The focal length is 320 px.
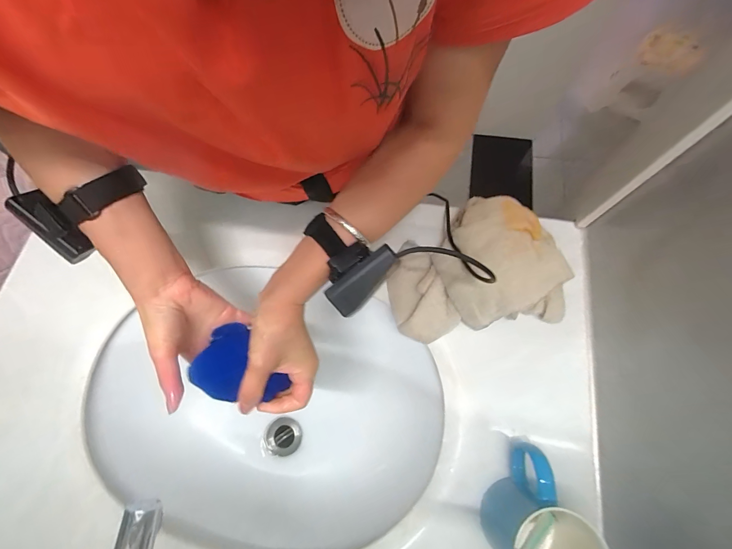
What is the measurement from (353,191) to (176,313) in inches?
8.31

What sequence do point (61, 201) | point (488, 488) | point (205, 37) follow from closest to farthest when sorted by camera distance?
point (205, 37) → point (61, 201) → point (488, 488)

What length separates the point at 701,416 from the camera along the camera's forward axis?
309 millimetres

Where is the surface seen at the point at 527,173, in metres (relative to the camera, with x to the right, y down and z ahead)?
(0.772, -0.486, 1.536)

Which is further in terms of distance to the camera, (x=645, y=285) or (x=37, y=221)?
(x=645, y=285)

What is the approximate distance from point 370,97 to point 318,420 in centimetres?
51.4

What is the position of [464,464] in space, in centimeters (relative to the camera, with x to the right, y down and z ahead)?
(11.7, 22.4, 37.9)

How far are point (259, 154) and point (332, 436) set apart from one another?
469mm

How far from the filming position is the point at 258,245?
1.576 ft

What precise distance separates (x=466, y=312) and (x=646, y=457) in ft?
0.81

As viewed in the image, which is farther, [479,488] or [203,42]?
[479,488]

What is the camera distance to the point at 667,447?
336 mm

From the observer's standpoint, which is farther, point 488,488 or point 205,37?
point 488,488

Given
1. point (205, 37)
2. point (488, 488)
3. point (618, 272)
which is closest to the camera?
point (205, 37)

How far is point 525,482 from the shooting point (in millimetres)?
346

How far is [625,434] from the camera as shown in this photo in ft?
1.25

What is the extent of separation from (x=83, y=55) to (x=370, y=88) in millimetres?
135

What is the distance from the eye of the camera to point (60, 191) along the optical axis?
28.0cm

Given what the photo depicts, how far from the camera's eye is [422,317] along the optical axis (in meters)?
0.41

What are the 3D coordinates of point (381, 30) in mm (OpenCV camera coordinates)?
(7, -113, 149)

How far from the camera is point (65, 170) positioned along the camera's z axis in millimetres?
275

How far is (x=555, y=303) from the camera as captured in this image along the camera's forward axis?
0.40 metres

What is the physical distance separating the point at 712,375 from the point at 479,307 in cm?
21.1
